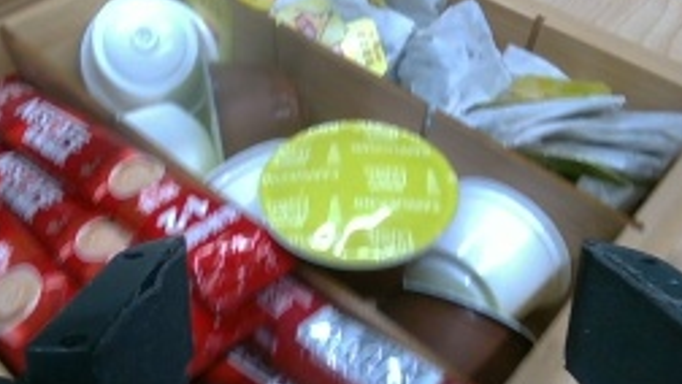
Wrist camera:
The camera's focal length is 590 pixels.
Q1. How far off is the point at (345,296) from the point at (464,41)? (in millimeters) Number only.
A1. 121

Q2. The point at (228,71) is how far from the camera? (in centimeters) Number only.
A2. 20.6

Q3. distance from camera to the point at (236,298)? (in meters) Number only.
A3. 0.134

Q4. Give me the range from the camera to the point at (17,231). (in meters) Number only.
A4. 0.147

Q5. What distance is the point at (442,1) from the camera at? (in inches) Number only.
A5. 9.5

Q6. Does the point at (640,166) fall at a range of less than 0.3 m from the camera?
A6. Yes

